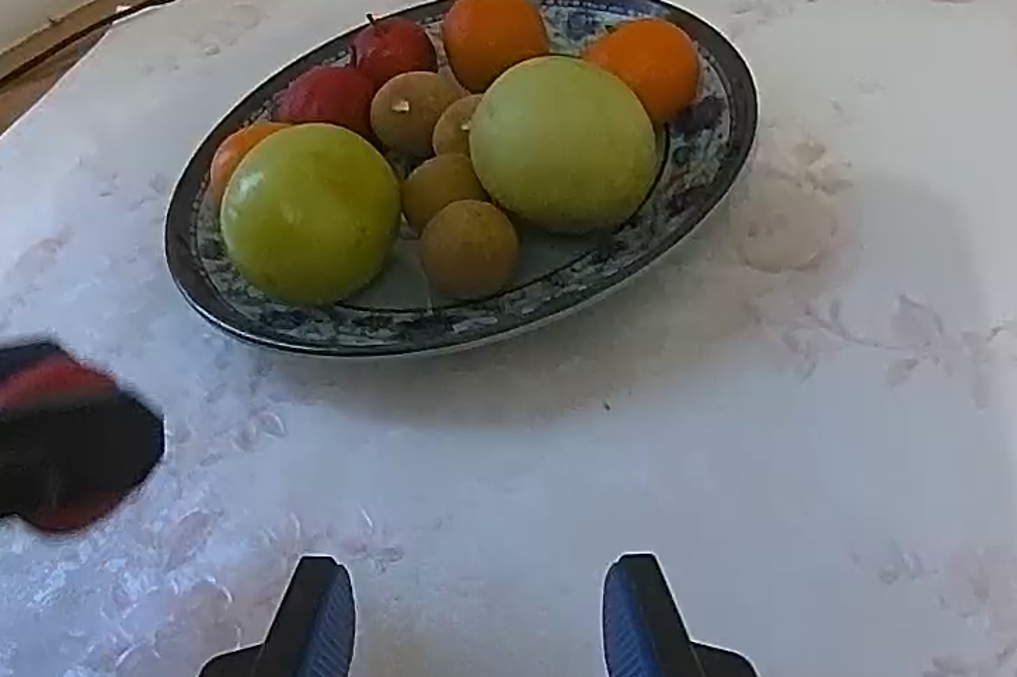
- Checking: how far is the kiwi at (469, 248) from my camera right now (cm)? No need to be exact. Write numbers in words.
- twenty centimetres
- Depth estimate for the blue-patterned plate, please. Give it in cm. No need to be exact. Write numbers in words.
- twenty-one centimetres
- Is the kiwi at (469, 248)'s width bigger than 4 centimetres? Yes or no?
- no
